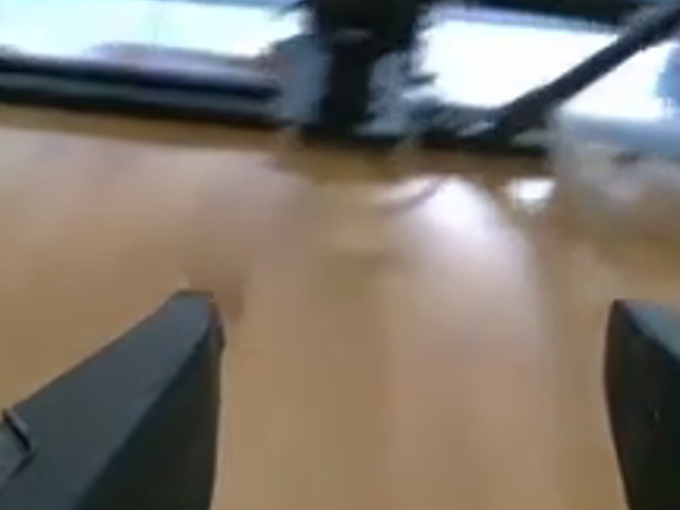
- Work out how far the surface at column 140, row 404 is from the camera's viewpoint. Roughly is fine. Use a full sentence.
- The camera sees the surface at column 140, row 404 at a depth of 8 cm.
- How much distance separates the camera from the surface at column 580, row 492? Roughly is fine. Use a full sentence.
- The z-distance from the camera to the surface at column 580, row 492 is 56 cm.
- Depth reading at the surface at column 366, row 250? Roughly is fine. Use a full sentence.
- The estimated depth of the surface at column 366, row 250 from the camera is 76 cm.
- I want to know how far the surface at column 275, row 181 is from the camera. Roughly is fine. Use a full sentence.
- The surface at column 275, row 181 appears at a camera distance of 84 cm.
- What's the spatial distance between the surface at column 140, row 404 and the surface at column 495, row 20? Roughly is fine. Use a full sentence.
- The estimated distance from the surface at column 495, row 20 to the surface at column 140, row 404 is 109 cm.
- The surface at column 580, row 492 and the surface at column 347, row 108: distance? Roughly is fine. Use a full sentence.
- Between the surface at column 580, row 492 and the surface at column 347, row 108, the distance is 46 cm.
